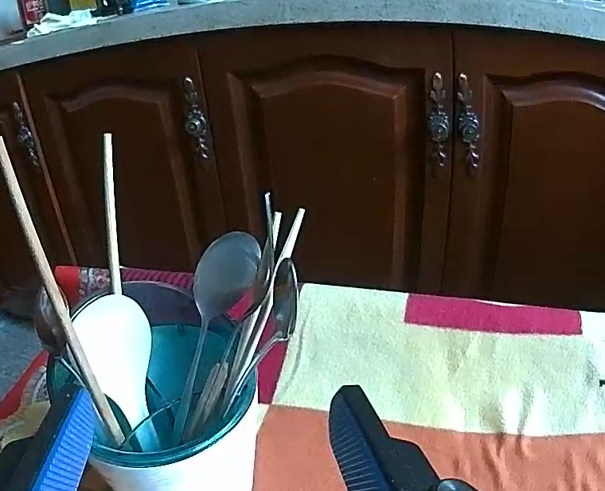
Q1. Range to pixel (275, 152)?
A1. Pixel (275, 152) sits 80.8 centimetres from the camera.

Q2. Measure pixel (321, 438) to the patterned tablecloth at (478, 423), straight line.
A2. Between pixel (321, 438) and the patterned tablecloth at (478, 423), the distance is 12.8 centimetres.

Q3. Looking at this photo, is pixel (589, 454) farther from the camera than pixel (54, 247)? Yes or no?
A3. no

